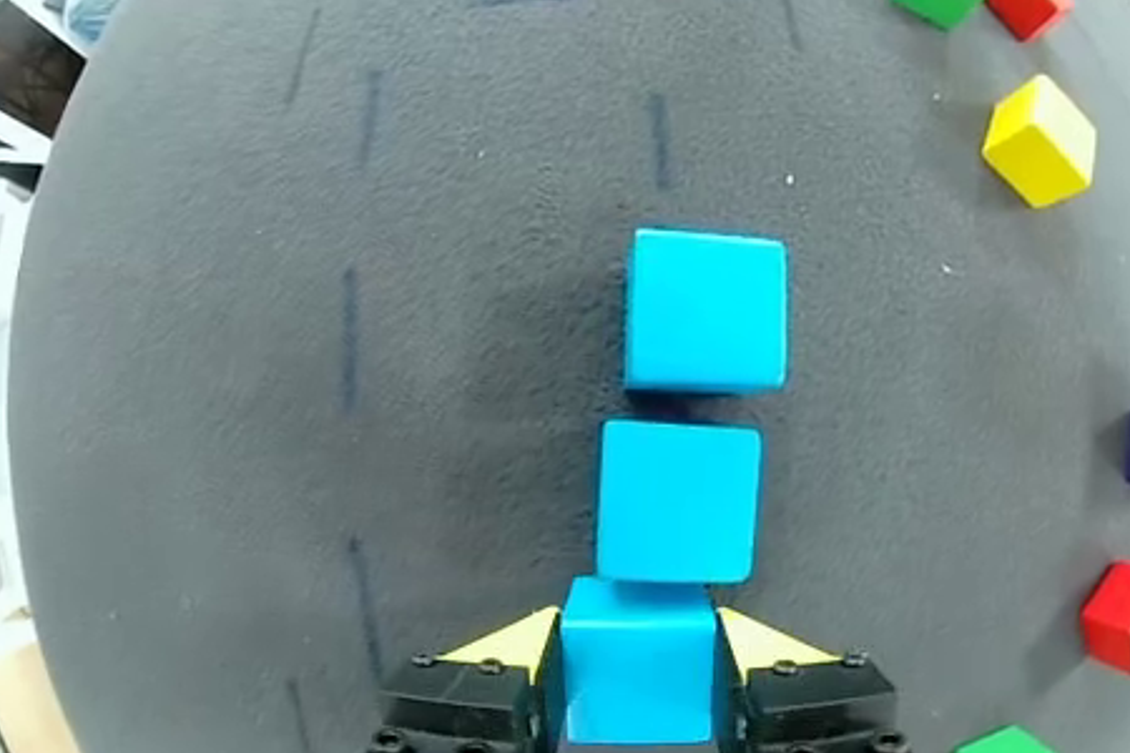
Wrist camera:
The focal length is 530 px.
| width of the blue cube located at (709, 304) | 3 centimeters |
| distance from camera to the yellow cube located at (1040, 146) | 11 centimeters |
